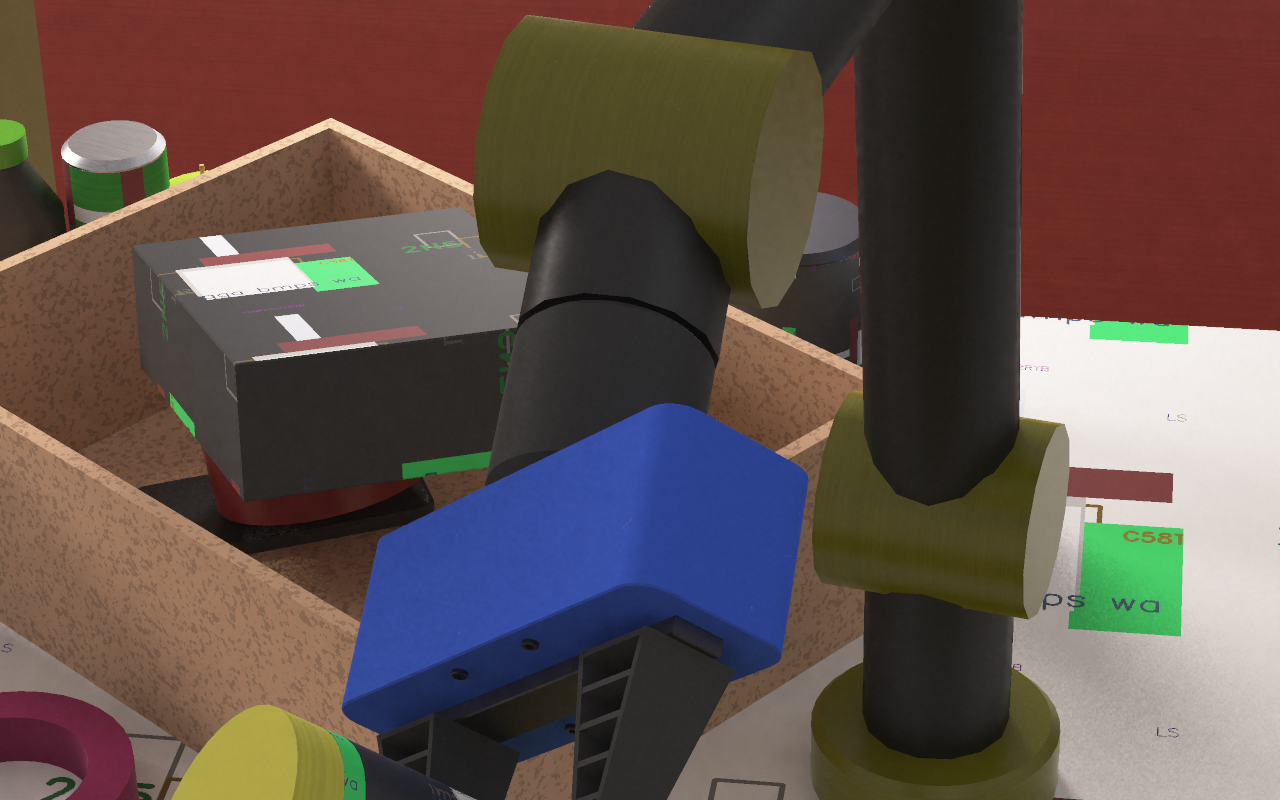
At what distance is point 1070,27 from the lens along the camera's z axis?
2.125 m

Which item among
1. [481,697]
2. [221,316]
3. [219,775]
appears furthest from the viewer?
[221,316]

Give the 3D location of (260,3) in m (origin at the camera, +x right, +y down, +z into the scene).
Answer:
(-0.240, -0.251, 2.198)

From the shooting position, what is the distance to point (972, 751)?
4.831 ft

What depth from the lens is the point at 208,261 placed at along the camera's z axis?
162.3 cm

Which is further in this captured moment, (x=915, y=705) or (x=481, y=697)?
(x=915, y=705)

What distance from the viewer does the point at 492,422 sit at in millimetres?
1513

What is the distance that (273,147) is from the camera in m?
1.782

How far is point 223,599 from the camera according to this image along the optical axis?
1473 millimetres

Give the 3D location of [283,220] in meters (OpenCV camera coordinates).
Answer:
(-0.185, -0.093, 1.800)

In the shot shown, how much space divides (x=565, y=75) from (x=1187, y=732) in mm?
601

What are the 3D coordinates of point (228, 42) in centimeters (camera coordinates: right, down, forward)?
(-26.3, -22.8, 221.6)

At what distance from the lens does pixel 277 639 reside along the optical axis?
57.21 inches

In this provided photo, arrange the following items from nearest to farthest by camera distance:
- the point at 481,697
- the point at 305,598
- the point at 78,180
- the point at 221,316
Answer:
1. the point at 481,697
2. the point at 305,598
3. the point at 221,316
4. the point at 78,180

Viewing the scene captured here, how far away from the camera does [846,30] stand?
1.128m

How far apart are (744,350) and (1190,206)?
63.3 cm

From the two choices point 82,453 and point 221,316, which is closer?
point 221,316

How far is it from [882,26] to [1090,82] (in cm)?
89.7

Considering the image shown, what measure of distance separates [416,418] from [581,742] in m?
0.561

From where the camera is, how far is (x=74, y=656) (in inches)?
62.64

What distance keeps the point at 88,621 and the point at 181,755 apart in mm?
79

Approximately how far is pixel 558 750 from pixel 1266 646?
1.139 feet

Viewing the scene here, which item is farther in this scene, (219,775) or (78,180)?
(78,180)
